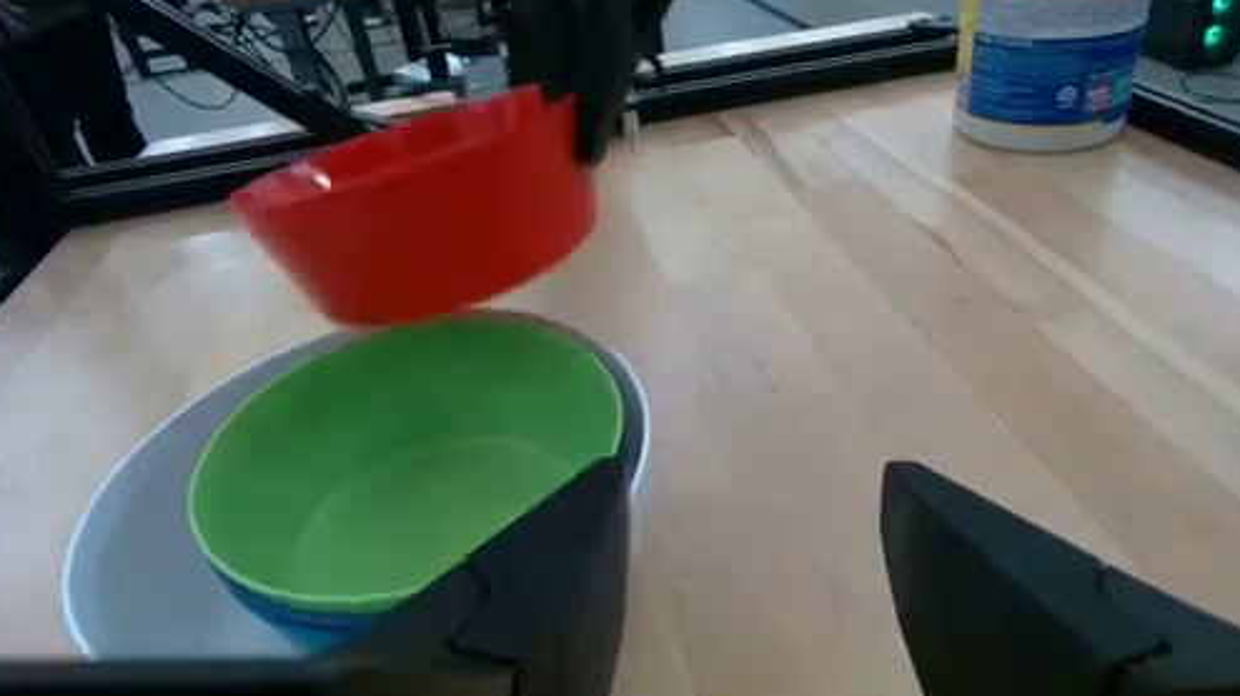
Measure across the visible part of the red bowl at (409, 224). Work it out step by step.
Actual span ≈ 9.1 cm
Edges: (282, 266), (579, 167)
Span in pixels = √((579 - 282)² + (266 - 167)²) = 313 px
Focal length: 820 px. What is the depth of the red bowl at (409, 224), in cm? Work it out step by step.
Depth = focal length · actual span / span in pixels = 820 · 9.1 / 313 = 23.8 cm
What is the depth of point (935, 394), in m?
0.325
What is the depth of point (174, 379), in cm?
38.8
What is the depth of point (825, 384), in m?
0.338
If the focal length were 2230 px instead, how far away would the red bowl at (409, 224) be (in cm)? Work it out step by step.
Depth = focal length · actual span / span in pixels = 2230 · 9.1 / 313 = 64.8 cm
